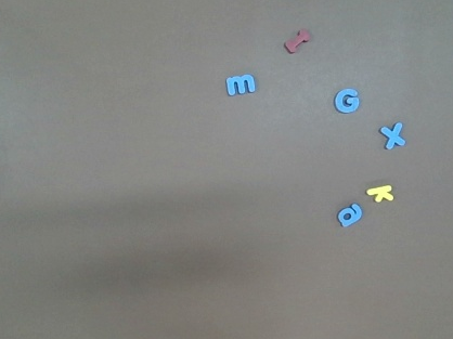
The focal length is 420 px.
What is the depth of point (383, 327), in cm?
62.0
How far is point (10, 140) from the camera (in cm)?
59.5
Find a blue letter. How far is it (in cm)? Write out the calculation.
Position in the image: (244, 82)
Edges: (226, 87), (254, 82)
Span in pixels = sqrt((254 - 226)^2 + (87 - 82)^2) = 28 px
True span ≈ 3.8 cm
Depth = focal length * true span / span in pixels = 420 * 3.8 / 28 = 57.0 cm
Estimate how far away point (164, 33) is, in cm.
56.3
